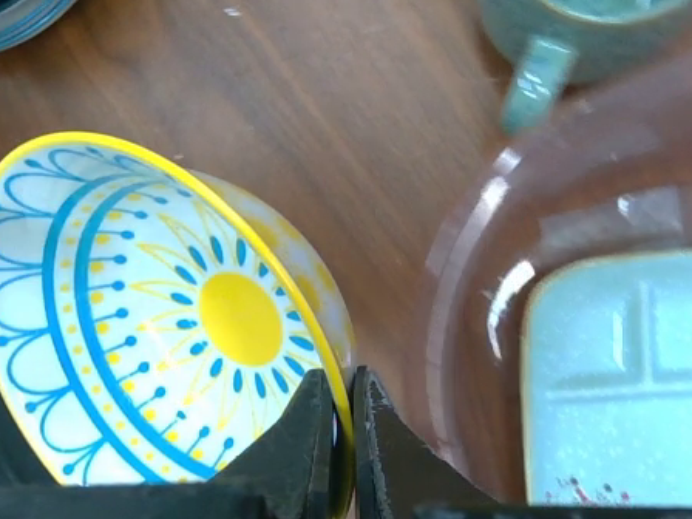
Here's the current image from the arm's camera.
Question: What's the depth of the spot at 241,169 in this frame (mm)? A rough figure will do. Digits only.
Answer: 361

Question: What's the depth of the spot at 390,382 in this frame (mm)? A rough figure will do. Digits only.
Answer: 350

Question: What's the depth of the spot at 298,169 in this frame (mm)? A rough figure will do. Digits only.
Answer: 357

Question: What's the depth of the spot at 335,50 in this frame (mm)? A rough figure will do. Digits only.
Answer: 354

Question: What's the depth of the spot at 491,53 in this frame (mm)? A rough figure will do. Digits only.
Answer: 342

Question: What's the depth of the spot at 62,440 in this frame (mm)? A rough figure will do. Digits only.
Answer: 181

